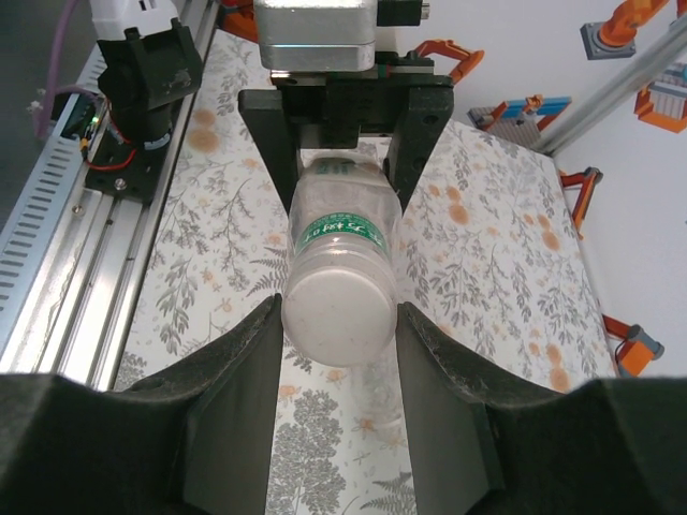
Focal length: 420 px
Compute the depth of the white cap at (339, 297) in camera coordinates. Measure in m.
approx. 0.138 m
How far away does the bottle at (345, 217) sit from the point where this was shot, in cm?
approx. 17.6 cm
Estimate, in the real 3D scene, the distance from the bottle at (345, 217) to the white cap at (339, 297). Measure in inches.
approx. 1.9 in
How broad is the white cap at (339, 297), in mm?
approx. 37 mm
